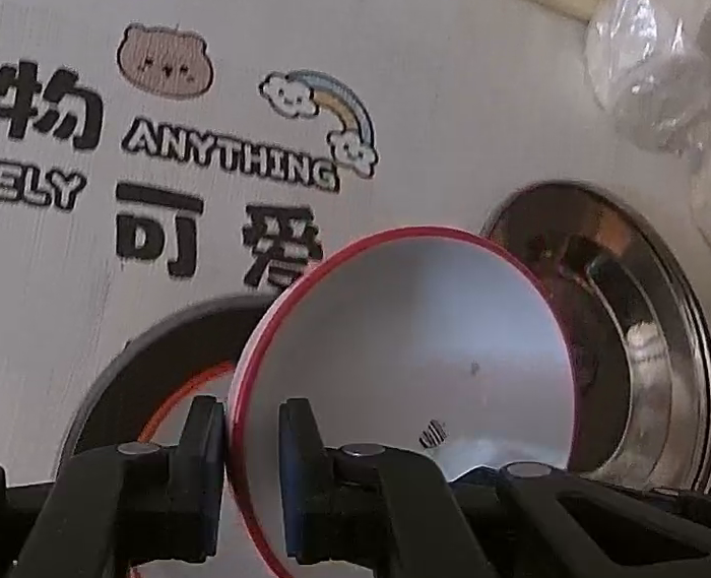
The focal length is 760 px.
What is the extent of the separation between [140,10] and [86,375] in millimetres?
151

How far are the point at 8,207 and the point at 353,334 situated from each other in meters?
0.135

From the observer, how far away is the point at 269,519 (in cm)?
14.1

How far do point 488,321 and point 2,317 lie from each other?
147 millimetres

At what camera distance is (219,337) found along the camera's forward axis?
0.202 meters

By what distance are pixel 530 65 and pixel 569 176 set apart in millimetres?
68

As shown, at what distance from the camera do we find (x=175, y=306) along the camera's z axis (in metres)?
0.253

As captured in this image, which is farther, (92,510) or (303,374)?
(303,374)

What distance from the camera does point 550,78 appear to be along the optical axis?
415mm

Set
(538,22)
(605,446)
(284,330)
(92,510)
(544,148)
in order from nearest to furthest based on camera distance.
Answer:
(92,510) → (284,330) → (605,446) → (544,148) → (538,22)

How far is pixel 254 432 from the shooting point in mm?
146

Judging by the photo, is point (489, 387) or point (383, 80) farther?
point (383, 80)

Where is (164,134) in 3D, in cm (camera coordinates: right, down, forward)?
(-7.1, -5.7, 27.2)

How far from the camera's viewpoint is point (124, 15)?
279mm

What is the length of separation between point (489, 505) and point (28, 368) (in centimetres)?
16.8

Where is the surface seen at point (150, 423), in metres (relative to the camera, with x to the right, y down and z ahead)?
(-0.051, 0.034, 0.185)

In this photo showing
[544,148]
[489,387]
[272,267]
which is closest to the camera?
[489,387]

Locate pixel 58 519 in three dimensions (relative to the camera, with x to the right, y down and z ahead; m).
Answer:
(-0.033, 0.027, 0.080)

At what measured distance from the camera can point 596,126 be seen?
42.4 cm

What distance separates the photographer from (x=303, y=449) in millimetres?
120

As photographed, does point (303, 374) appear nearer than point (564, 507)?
No

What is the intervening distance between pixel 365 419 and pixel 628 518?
9.1 centimetres

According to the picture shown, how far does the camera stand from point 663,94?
400 mm
